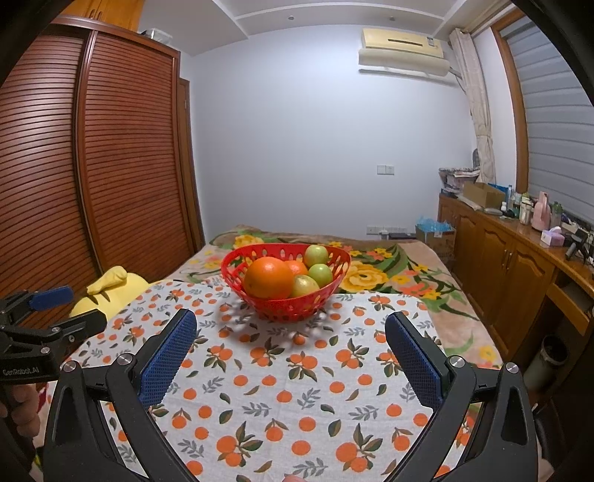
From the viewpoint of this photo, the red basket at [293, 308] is 354 mm away.
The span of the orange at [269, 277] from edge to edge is 74 mm.
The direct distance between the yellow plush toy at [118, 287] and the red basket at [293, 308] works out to 735 mm.
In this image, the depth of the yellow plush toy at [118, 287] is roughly 675 mm.
